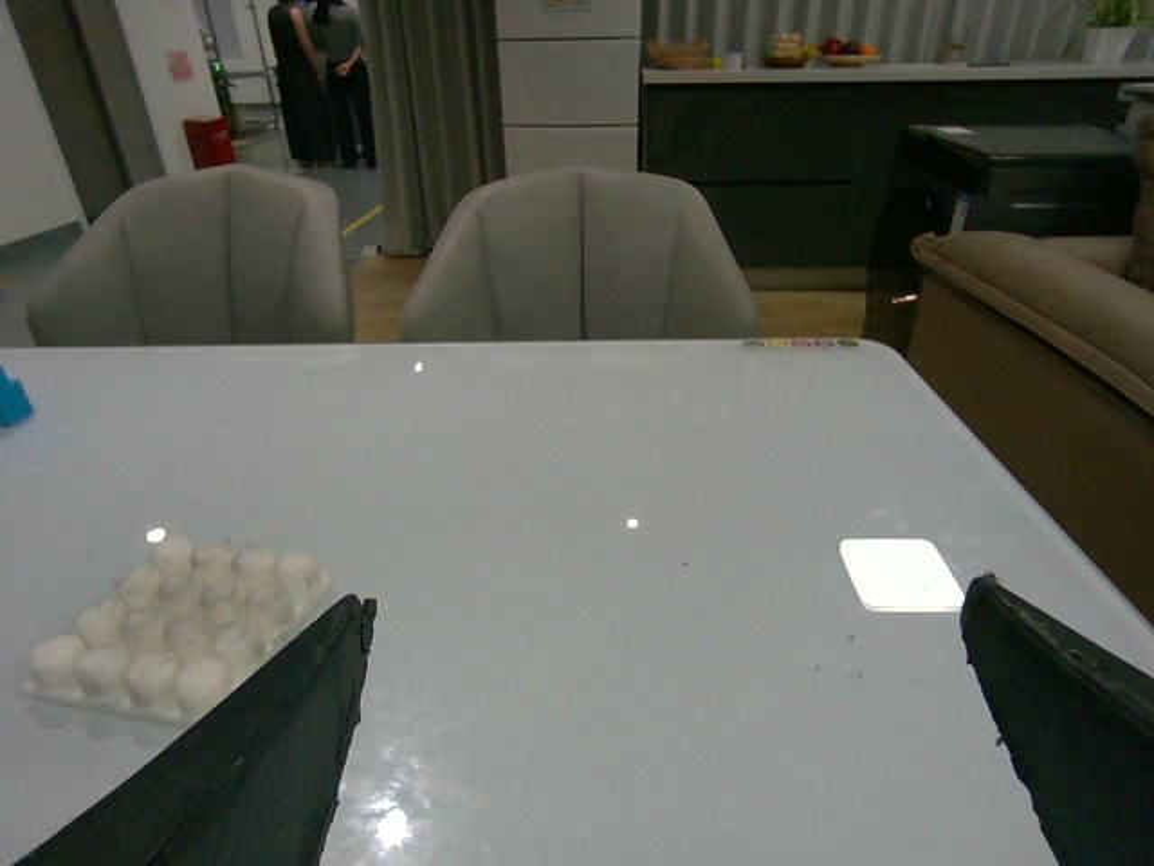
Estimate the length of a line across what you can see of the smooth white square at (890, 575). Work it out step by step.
Real size ≈ 7.2 cm
Endpoints: (850, 575), (951, 575)
Size in pixels = 951 - 850 = 101 px
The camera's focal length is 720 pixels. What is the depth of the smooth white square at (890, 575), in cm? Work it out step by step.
Depth = focal length × real size / size in pixels = 720 × 7.2 / 101 = 51.3 cm
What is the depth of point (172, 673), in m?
0.396
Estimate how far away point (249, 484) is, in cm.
62.8
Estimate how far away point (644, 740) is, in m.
0.392
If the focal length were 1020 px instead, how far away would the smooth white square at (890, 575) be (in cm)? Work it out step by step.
Depth = focal length × real size / size in pixels = 1020 × 7.2 / 101 = 72.7 cm
